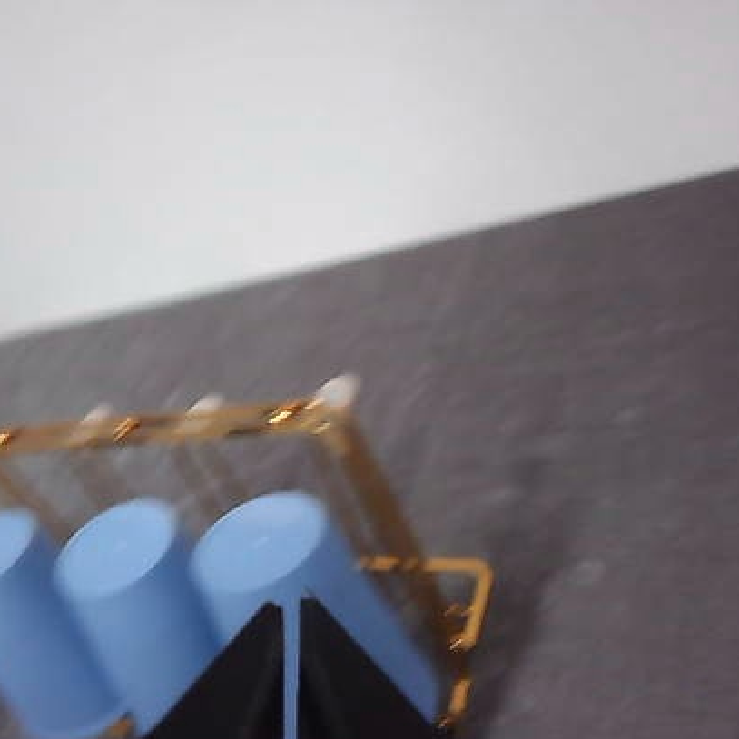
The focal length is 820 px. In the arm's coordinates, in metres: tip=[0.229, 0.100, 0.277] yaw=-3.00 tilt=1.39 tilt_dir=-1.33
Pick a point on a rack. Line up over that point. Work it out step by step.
Rack: pixel (167, 431)
Going straight down, the gripper lands: below the image
Error right in the image ≈ -0.097 m
Error up in the image ≈ 0.217 m
Image right, in the arm's axes = (cos(yaw), sin(yaw)) = (cos(-3.00), sin(-3.00)) = (-0.990, -0.141)
Image up, in the arm's axes = (-sin(yaw), cos(yaw)) = (0.141, -0.990)
Move = error right * image right + error up * image up = -0.097 * (-0.990, -0.141) + 0.217 * (0.141, -0.990) = (0.127, -0.201) m
Goal = tip + move = (0.229, 0.100) + (0.127, -0.201) = (0.356, -0.101) m
Distance to move = sqrt(0.127^2 + (-0.201)^2) = 0.238 m
Already lined up (within 0.02 m)? 0.238 >= 0.02, so no
